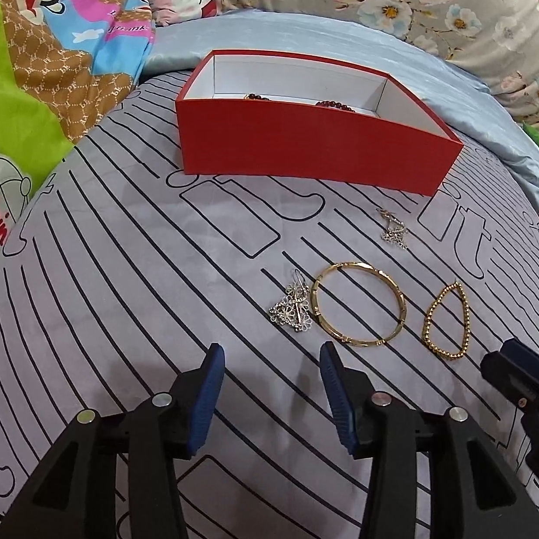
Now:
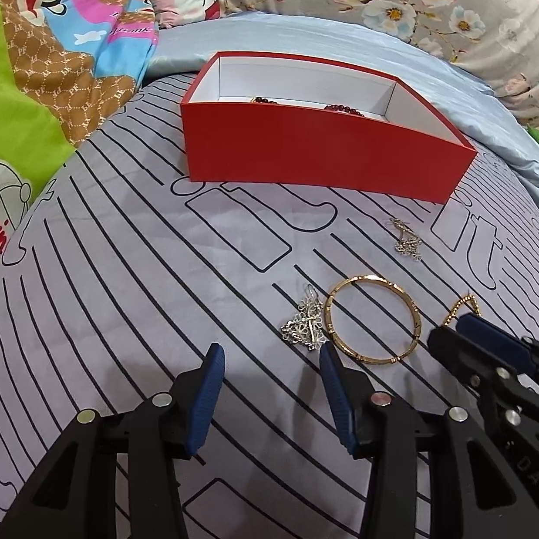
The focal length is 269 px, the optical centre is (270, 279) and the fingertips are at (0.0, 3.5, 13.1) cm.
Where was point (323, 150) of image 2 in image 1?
[312, 144]
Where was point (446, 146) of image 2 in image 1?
[434, 140]
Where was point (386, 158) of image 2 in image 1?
[374, 151]
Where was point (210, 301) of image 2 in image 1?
[203, 286]
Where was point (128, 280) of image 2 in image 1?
[126, 268]
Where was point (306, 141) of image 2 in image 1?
[296, 135]
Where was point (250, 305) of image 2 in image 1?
[240, 289]
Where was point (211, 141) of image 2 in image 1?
[205, 136]
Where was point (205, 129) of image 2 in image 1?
[199, 125]
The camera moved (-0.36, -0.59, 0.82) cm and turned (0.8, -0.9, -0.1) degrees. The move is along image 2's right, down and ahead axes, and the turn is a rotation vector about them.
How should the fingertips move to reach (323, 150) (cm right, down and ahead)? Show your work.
Same point in image 1: (312, 144)
Lens distortion: too large to triangulate
Estimated depth ≈ 16.6 cm
Right of the camera ≈ 3.6 cm
Down from the camera ≈ -8.7 cm
Offset = (right, down, depth) − fingertips = (3.6, -8.7, 16.6) − (0.0, 3.5, 13.1) = (3.6, -12.2, 3.5) cm
Between the fingers? no
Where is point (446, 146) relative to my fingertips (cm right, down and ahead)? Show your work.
Same point in image 1: (434, 140)
Lens distortion: too large to triangulate
Estimated depth ≈ 15.1 cm
Right of the camera ≈ 13.2 cm
Down from the camera ≈ -9.9 cm
Offset = (right, down, depth) − fingertips = (13.2, -9.9, 15.1) − (0.0, 3.5, 13.1) = (13.2, -13.4, 2.0) cm
Between the fingers? no
